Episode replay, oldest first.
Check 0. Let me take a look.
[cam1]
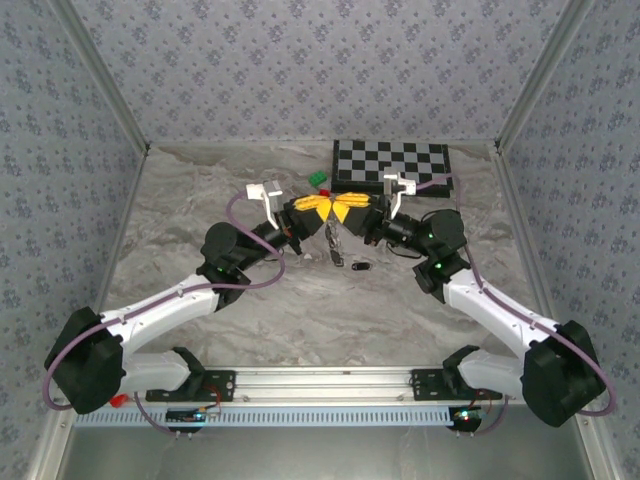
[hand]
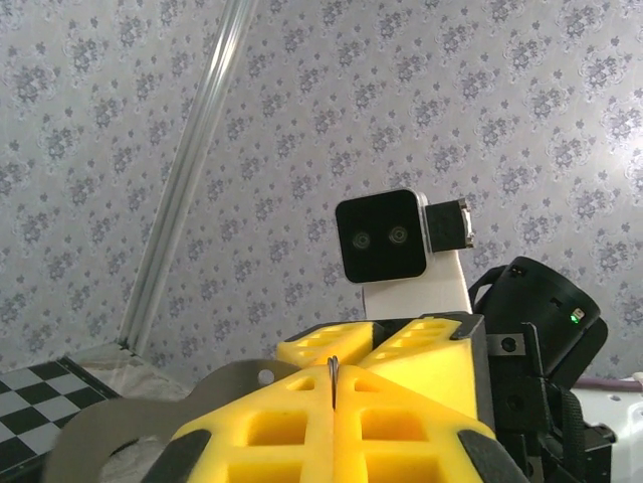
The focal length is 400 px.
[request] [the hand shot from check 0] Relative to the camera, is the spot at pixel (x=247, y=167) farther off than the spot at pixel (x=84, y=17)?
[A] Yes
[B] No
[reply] A
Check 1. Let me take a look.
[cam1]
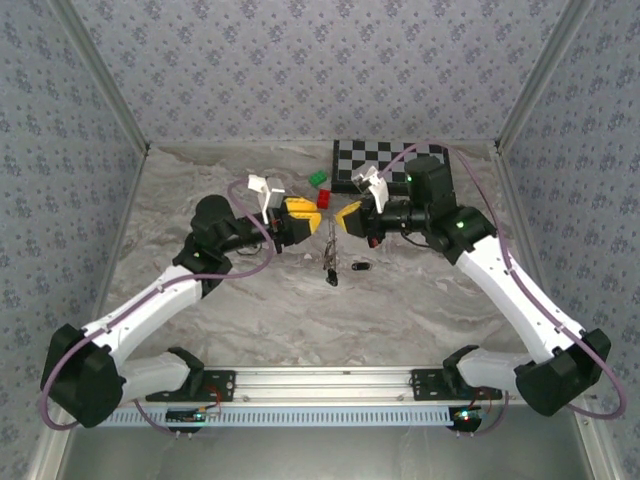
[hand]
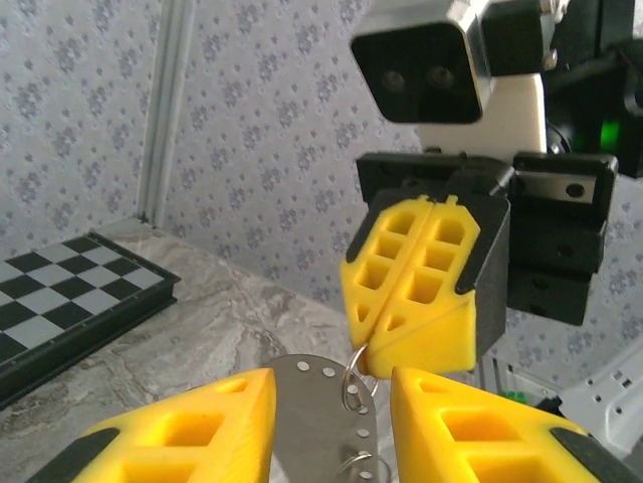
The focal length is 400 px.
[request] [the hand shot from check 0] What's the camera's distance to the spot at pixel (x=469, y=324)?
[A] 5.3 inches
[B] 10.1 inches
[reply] A
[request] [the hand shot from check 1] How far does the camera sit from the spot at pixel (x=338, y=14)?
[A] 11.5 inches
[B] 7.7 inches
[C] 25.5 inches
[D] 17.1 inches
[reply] C
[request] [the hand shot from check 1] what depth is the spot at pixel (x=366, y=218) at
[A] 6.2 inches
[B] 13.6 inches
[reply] A
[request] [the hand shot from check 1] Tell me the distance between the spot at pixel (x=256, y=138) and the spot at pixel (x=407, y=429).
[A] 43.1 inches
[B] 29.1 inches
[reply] B
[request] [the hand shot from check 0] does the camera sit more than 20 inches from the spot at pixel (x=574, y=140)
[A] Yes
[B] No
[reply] A
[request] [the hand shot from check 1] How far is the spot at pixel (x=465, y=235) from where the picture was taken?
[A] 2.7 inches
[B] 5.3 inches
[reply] B
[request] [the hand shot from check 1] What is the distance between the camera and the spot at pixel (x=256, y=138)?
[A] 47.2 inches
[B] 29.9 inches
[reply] B
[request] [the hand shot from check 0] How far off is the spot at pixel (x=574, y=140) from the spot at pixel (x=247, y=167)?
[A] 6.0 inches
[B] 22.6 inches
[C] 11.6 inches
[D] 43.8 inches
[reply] B
